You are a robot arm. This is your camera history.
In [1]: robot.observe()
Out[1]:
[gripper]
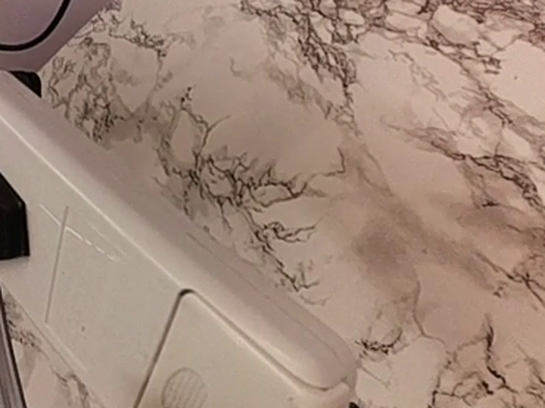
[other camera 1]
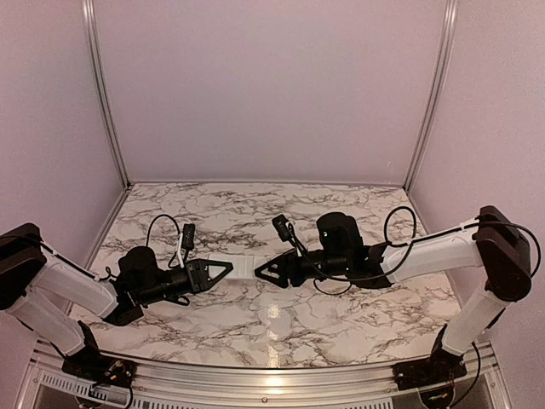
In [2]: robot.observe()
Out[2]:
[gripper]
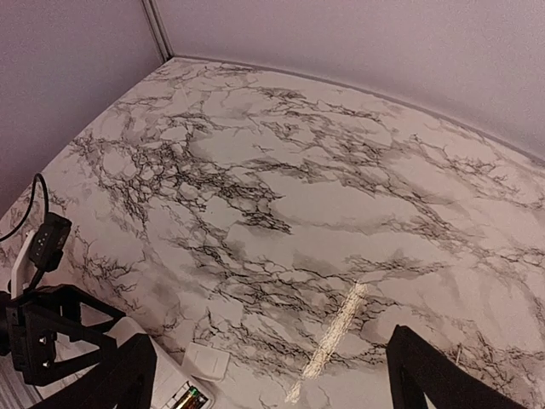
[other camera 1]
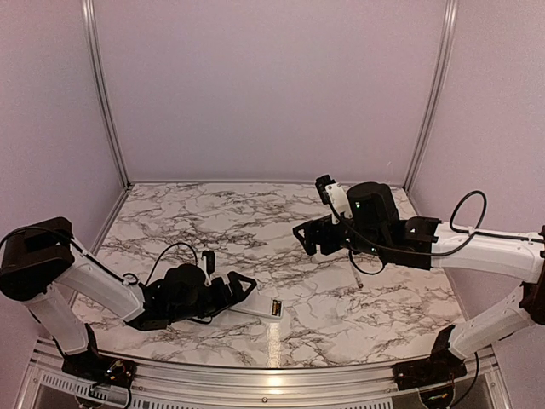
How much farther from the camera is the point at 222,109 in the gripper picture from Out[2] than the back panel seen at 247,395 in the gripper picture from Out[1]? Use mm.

441 mm

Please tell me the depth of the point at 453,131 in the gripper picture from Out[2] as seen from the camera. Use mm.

421 mm

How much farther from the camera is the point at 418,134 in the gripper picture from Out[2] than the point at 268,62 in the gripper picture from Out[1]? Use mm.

75 mm

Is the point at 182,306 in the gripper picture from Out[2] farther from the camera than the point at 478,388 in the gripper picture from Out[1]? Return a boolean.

true

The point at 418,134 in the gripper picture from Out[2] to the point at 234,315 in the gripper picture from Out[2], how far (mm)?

384 mm

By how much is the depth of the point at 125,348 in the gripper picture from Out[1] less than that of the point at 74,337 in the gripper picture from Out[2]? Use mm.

82 mm

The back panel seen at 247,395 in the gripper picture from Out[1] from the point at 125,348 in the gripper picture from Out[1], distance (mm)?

32 mm

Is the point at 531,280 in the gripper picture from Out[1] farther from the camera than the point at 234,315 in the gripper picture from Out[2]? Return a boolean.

false

